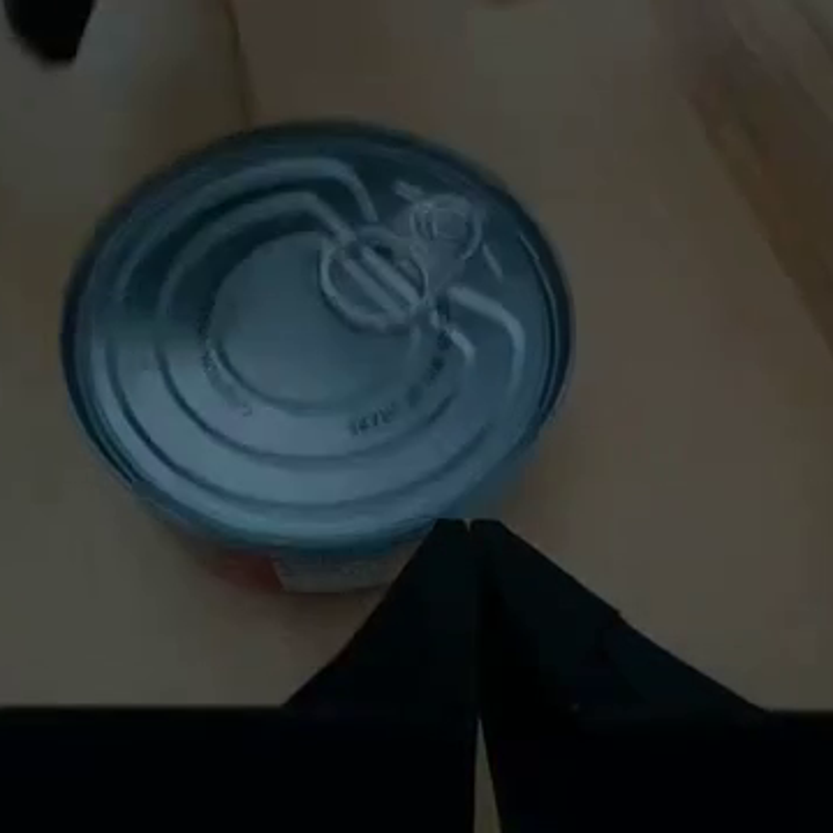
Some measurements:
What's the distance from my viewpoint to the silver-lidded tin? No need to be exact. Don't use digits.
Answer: Twelve centimetres
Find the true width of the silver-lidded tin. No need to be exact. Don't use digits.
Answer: Eight centimetres
